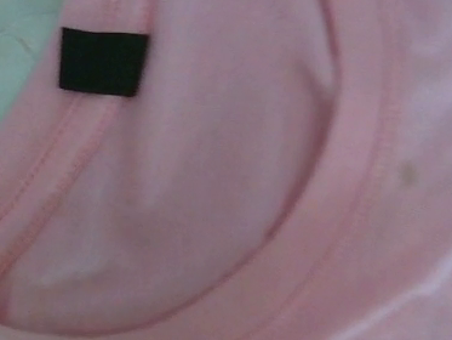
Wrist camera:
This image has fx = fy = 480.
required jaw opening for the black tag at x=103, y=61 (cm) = 2.1
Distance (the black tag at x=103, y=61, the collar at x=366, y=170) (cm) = 8.0
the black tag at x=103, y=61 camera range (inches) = 4.8
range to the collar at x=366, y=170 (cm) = 14.0
